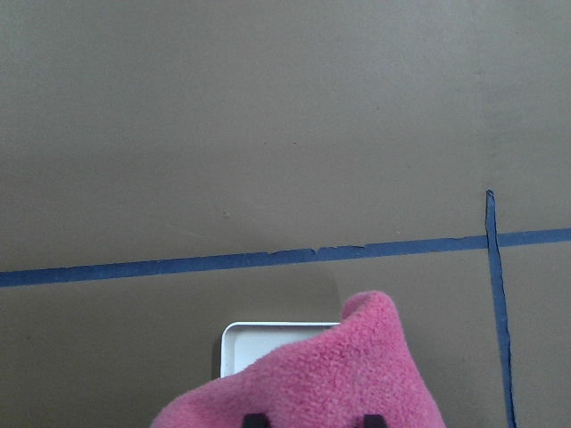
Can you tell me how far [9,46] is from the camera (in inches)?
11.24

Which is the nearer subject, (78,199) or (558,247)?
(78,199)

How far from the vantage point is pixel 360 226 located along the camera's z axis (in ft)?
0.990

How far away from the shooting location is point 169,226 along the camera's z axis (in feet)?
0.943

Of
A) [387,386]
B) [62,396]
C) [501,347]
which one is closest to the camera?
[387,386]

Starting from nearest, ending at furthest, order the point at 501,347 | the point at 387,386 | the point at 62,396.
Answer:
the point at 387,386
the point at 62,396
the point at 501,347

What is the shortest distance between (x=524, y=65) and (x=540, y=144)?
0.064 metres

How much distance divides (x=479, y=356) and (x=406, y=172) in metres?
0.145

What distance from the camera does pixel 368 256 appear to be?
0.300 m

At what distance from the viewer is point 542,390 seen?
0.307 meters

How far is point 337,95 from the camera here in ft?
1.010

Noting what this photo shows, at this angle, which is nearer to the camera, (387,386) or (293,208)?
(387,386)

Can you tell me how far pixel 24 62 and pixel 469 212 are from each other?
33.6cm

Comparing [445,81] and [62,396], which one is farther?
[445,81]

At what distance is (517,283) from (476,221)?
2.21 inches

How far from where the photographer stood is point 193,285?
0.938 ft

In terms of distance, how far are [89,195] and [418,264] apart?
0.779ft

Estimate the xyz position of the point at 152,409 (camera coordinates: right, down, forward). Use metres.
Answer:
(-0.089, 0.129, 0.276)

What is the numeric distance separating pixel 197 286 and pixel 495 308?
218 millimetres

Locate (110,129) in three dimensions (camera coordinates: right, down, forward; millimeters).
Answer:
(-122, -60, 288)

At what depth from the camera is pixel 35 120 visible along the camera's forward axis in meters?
0.283

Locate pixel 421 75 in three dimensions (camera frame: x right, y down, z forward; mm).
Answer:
(103, -108, 316)

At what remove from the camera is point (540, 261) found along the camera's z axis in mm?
314
